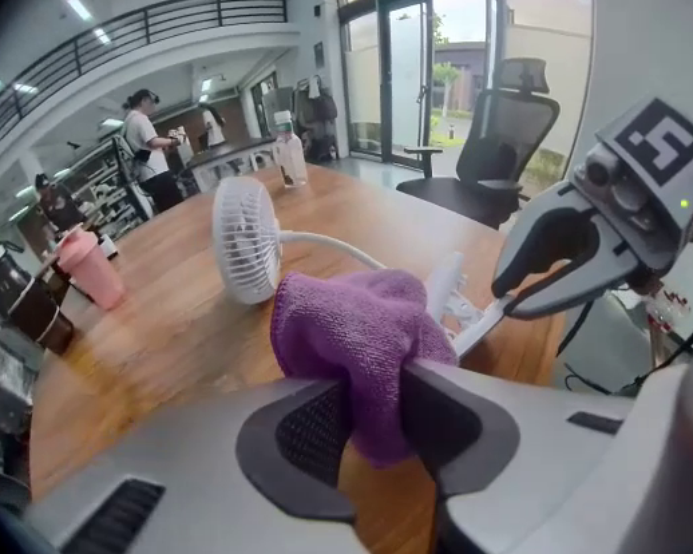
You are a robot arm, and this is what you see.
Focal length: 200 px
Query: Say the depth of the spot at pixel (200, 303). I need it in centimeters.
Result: 27.6 cm.
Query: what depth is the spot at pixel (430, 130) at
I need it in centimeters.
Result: 218.4 cm.
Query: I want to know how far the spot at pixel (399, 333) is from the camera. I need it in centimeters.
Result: 8.9 cm.
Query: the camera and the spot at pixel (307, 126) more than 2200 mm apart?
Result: Yes.
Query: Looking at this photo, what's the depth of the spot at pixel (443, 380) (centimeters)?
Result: 6.8 cm.
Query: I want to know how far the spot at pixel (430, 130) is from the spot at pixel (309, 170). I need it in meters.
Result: 2.547 m.
